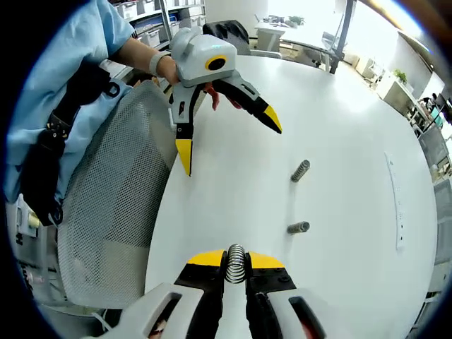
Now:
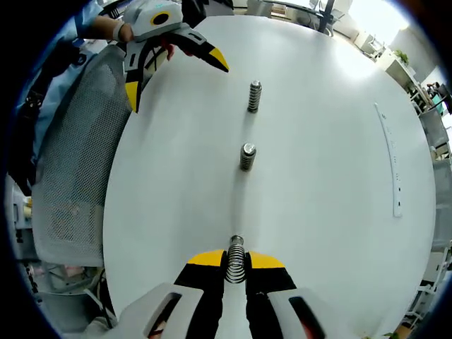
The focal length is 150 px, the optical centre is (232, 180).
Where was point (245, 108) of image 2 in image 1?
[289, 176]
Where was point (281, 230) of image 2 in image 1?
[314, 275]
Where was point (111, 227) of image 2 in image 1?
[157, 276]
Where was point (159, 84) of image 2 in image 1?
[202, 136]
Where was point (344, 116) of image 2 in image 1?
[361, 174]
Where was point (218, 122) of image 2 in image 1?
[267, 190]
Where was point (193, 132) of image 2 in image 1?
[245, 198]
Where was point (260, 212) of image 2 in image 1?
[300, 264]
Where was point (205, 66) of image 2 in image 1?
[246, 122]
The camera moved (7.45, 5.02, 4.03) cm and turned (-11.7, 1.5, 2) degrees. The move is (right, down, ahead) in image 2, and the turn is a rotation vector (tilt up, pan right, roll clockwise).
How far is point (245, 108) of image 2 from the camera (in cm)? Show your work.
Match in image 1: (289, 176)
Lens distortion: too large to triangulate
Depth by eye ≈ 21.7 cm
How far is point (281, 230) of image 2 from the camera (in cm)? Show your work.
Match in image 1: (314, 275)
Lens distortion: too large to triangulate
Depth by eye ≈ 18.1 cm
